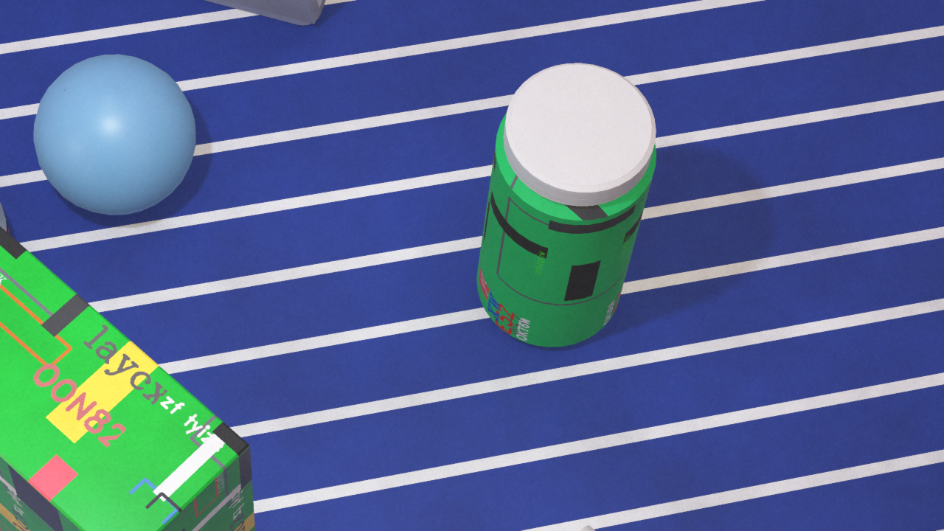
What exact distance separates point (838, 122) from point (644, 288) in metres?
0.134

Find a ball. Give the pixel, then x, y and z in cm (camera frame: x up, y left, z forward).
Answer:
(114, 134), at (5.6, 15.4, 96.2)

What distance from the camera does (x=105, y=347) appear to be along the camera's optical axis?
749 millimetres

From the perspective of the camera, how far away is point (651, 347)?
1.006 meters

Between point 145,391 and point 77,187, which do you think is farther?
point 77,187

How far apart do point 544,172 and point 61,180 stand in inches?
9.08

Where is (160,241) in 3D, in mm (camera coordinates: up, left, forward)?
(11, 142, 1015)

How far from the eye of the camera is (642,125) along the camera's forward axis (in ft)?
2.925

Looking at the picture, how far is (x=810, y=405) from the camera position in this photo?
3.273ft

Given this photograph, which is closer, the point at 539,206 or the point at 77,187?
the point at 539,206

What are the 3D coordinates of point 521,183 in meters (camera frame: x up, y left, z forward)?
(0.033, -0.020, 0.895)

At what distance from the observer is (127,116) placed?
3.163 ft

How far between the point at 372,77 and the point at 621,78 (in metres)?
0.195

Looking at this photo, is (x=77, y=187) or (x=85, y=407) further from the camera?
(x=77, y=187)

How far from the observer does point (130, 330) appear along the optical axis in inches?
39.10

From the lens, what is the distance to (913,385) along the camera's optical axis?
39.58 inches

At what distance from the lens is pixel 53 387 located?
29.19 inches

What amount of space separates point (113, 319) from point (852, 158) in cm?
35.5
